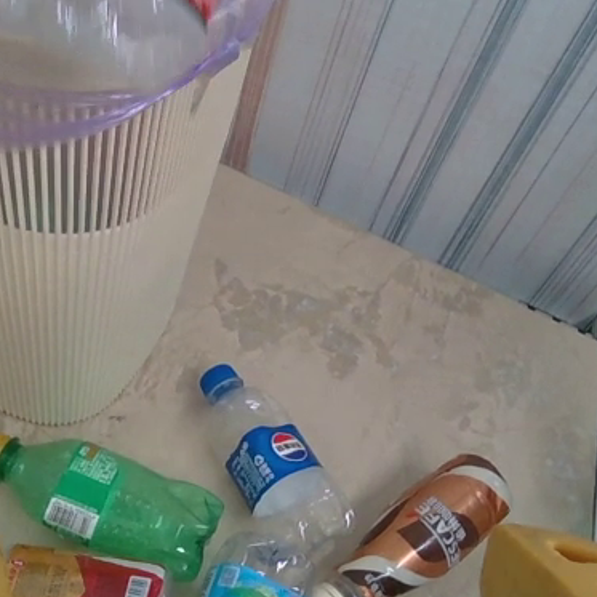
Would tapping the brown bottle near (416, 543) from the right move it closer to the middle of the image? yes
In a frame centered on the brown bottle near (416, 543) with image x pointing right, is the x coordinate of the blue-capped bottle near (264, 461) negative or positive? negative
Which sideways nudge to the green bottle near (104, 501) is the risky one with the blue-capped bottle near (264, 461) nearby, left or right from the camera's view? right
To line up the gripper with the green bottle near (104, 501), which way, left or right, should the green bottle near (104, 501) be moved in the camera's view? right
